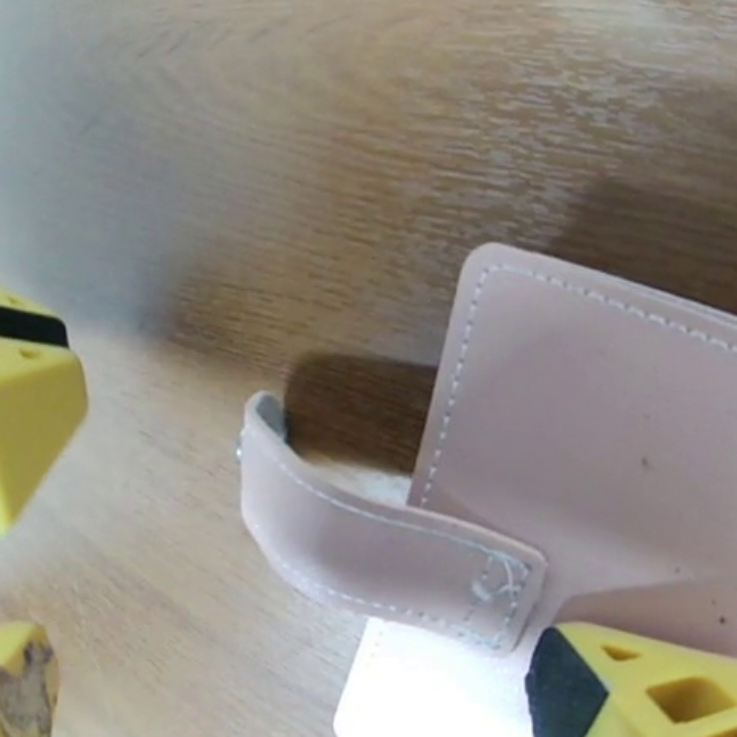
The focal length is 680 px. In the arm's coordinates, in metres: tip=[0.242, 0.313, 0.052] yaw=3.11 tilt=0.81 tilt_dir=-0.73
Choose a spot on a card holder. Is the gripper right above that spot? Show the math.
Card holder: at (650, 453)
Spot straight below the gripper: (393, 611)
Error right in the image ≈ 0.038 m
Error up in the image ≈ 0.028 m
Image right, in the arm's axes = (cos(yaw), sin(yaw)) = (cos(3.11), sin(3.11)) = (-1.000, 0.032)
Image up, in the arm's axes = (-sin(yaw), cos(yaw)) = (-0.032, -1.000)
Move = error right · image right + error up · image up = 0.038 · (-1.000, 0.032) + 0.028 · (-0.032, -1.000) = (-0.039, -0.027) m
Goal = tip + move = (0.242, 0.313) + (-0.039, -0.027) = (0.203, 0.286) m
Length of the move = √((-0.039)² + (-0.027)²) = 0.047 m
Lined up (within 0.02 m)? 0.047 ≥ 0.02, so no
